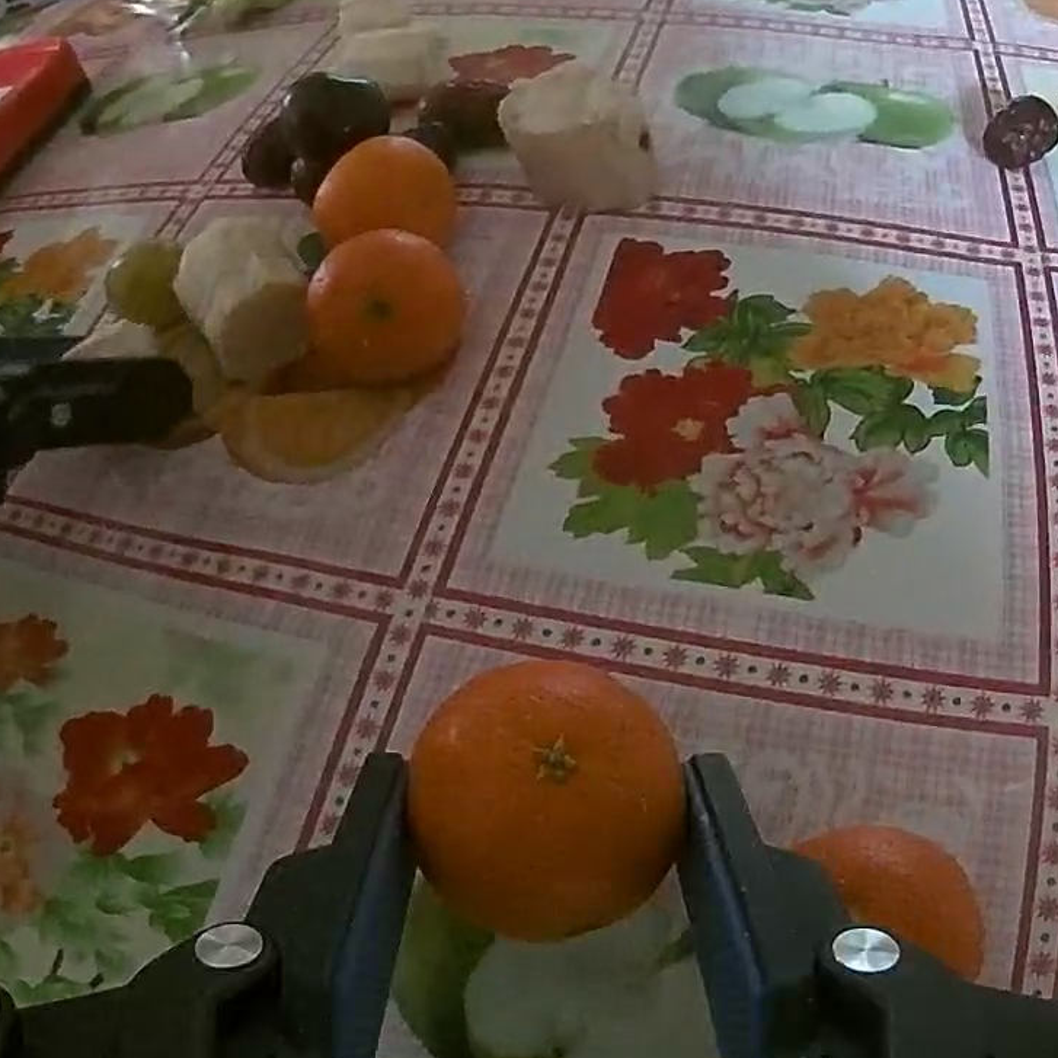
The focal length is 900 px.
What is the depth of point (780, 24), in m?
0.271
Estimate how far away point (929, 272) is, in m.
0.195
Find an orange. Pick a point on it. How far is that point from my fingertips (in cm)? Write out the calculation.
Where the fingertips would meet: at (541, 795), depth ≈ 12.9 cm
Orange: at (545, 802), depth ≈ 9.9 cm
Forward = object depth - fingertip depth = 9.9 - 12.9 = -3.0 cm
Right of the fingertips ≈ 0.0 cm
Down from the fingertips ≈ -0.8 cm
Total distance = √(forward² + right² + down²) = √((-3.0)² + 0.0² + (-0.8)²) = 3.1 cm
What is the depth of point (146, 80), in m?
0.312
